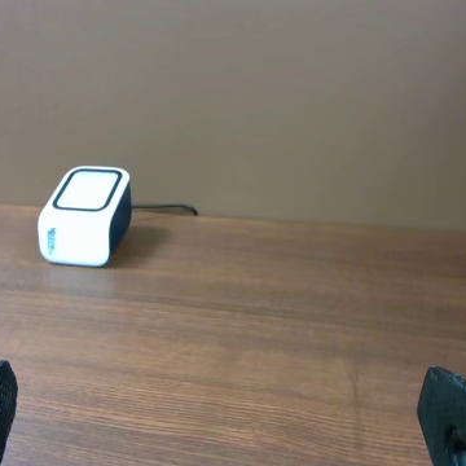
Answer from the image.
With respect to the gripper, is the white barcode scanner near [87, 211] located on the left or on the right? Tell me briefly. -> The answer is left.
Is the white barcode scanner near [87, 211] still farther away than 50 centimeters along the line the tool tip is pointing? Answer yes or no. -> No.
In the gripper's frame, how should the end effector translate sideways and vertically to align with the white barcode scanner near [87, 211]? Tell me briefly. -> The gripper should go 15.5 centimeters left and 11.2 centimeters down.
